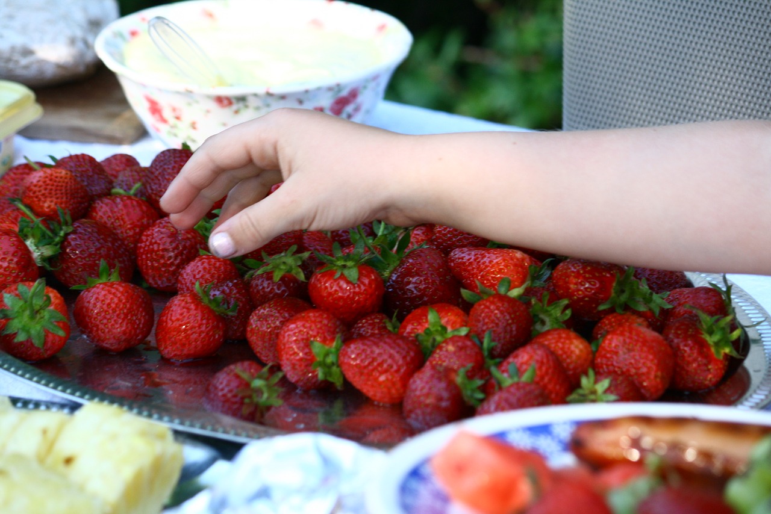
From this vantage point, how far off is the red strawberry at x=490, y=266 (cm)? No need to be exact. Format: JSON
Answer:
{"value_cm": 53}
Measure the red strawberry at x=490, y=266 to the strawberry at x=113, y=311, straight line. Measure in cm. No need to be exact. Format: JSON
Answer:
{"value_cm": 17}
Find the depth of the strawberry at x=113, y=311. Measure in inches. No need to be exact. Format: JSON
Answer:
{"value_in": 21}
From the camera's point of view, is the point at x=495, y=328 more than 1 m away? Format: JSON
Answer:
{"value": false}
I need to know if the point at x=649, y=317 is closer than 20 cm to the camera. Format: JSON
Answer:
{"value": false}
